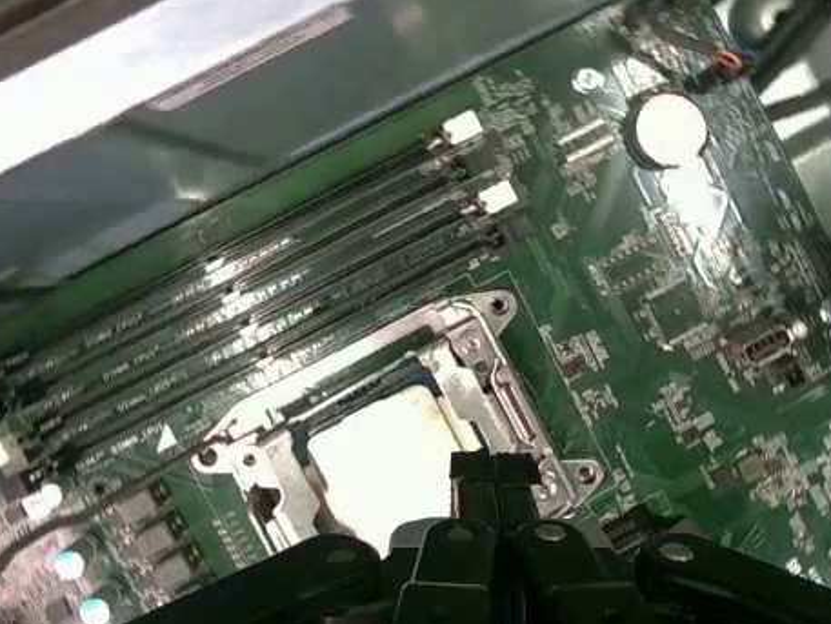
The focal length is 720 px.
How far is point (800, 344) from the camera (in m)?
0.21
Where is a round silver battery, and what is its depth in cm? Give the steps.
Position in the image: (666, 126)
Opposite edges: (621, 139), (704, 118)
Apparent size = sqrt((704 - 621)^2 + (139 - 118)^2) = 86 px
Actual size: about 2.4 cm
Distance from the camera = focal length * actual size / apparent size = 720 * 2.4 / 86 = 20.1 cm
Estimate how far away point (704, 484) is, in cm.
21.4
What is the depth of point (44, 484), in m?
0.20
